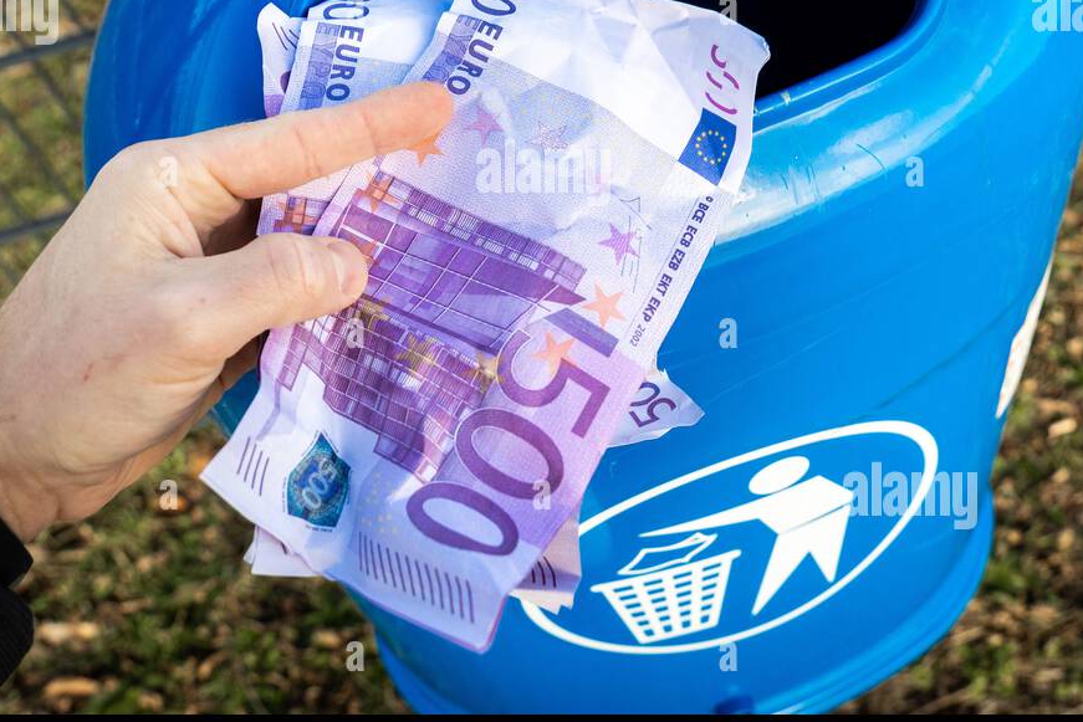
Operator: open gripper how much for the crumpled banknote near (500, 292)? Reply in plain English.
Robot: The crumpled banknote near (500, 292) has a width of 9.1 centimetres.
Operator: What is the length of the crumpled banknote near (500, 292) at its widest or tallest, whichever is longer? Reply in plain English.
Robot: Tip to tip, the crumpled banknote near (500, 292) measures about 15.0 centimetres.
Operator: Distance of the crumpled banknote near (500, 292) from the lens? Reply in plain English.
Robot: The crumpled banknote near (500, 292) has a depth from the camera of 47.6 centimetres.
